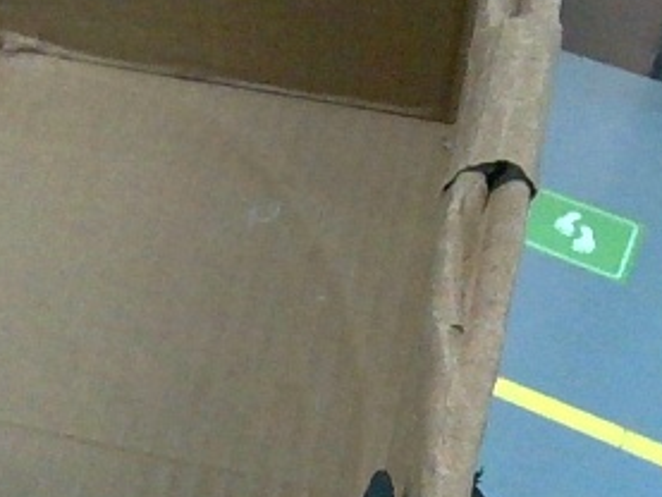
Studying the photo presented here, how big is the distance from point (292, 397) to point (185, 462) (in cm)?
3.7

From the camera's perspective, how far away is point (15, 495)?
0.274 metres

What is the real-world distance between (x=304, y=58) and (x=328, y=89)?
0.053 feet

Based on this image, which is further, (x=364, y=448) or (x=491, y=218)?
(x=364, y=448)

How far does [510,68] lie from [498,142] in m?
0.010

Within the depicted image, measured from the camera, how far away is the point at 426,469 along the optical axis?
0.090 m

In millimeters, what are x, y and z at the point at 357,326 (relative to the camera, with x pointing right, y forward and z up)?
(8, 305, -25)

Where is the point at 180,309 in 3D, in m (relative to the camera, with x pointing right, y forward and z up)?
(-0.048, 0.309, -0.020)

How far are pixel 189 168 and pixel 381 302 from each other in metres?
0.086

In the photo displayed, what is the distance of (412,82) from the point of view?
1.117ft

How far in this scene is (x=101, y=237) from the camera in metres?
0.325

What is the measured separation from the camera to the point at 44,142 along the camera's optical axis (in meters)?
0.347

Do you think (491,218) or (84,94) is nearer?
(491,218)

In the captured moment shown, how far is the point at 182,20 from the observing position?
0.340 meters

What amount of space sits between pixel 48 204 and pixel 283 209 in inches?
3.20

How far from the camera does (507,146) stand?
0.107 metres

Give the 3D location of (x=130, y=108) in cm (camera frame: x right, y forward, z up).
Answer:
(-7.4, 35.5, 5.1)

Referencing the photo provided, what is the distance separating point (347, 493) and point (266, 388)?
0.136ft

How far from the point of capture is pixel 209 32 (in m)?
0.342

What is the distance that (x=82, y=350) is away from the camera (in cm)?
30.1

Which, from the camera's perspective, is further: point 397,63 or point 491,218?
point 397,63
